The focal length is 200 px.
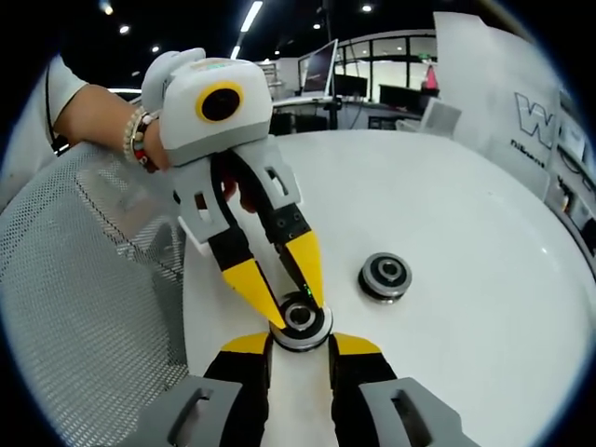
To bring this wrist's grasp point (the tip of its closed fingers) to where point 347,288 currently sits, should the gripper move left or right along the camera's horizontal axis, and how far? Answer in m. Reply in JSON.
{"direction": "right", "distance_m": 0.035}

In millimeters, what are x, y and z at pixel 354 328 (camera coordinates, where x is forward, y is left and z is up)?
(129, -39, -66)

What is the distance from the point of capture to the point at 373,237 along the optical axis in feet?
0.654

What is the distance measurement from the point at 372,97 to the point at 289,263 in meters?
4.157

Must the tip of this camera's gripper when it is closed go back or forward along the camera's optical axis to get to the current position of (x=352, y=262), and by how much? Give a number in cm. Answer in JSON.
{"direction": "forward", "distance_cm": 5.0}

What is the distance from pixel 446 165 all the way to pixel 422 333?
487 millimetres

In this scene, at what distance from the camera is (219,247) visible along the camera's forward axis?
0.356ft

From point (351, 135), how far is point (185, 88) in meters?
0.579

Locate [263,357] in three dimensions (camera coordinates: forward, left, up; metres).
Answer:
(0.080, 0.018, -0.057)

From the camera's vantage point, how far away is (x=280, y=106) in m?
0.547

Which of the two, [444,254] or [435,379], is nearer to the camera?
[435,379]

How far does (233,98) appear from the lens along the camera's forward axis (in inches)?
3.30

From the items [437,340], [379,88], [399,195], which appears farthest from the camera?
[379,88]

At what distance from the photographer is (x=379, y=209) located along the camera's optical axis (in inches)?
9.33

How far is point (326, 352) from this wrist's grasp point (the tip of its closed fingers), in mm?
23

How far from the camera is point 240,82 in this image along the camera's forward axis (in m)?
0.081

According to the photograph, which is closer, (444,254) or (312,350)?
(312,350)

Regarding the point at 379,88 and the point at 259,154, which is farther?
the point at 379,88

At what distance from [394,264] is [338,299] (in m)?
0.053

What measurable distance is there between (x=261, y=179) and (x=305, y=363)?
0.127 metres

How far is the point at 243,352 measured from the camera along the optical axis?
81mm

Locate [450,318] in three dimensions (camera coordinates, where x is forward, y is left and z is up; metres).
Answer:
(0.121, -0.128, -0.069)

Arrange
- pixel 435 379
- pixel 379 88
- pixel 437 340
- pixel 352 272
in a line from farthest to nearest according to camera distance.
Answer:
pixel 379 88, pixel 352 272, pixel 437 340, pixel 435 379

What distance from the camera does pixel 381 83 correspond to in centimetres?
259.1

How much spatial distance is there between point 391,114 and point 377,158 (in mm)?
1884

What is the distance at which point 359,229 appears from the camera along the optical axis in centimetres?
20.9

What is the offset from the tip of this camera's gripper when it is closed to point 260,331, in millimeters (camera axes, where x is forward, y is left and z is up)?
(4, 33, -7)
